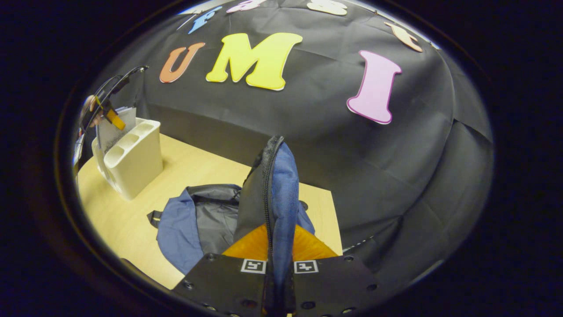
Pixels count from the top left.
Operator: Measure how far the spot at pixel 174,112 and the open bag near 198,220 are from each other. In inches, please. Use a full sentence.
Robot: The distance of the spot at pixel 174,112 from the open bag near 198,220 is about 24.9 inches.
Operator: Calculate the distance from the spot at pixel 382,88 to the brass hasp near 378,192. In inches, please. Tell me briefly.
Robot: The camera can't see the brass hasp from here.
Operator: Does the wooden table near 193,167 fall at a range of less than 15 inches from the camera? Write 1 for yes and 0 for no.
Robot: 0
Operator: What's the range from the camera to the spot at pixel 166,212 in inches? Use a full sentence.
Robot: From the lens, the spot at pixel 166,212 is about 10.4 inches away.
